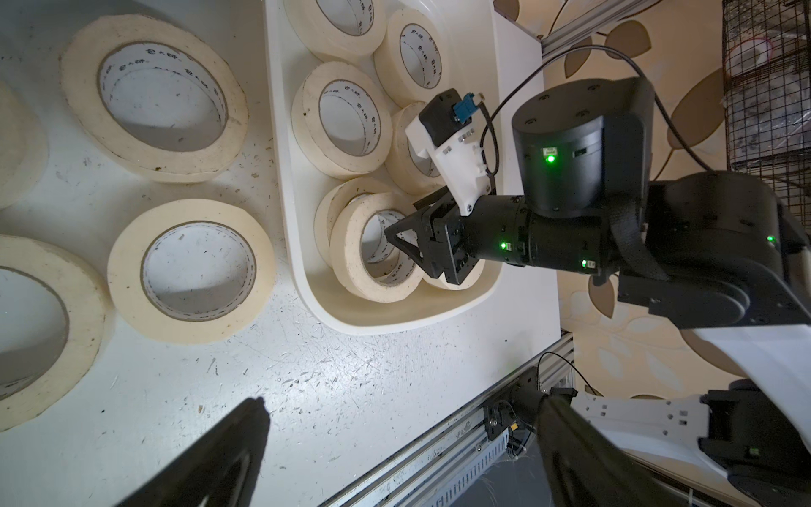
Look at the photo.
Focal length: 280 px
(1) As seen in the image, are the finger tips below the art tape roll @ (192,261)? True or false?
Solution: True.
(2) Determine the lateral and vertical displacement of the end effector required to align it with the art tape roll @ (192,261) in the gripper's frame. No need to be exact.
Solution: The in-plane displacement from the gripper axis to the art tape roll @ (192,261) amounts to 0.20 m to the left and 0.04 m down.
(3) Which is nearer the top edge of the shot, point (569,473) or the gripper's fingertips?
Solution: The gripper's fingertips are closer to the top edge than point (569,473).
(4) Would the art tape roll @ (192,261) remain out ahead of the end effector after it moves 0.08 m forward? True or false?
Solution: True
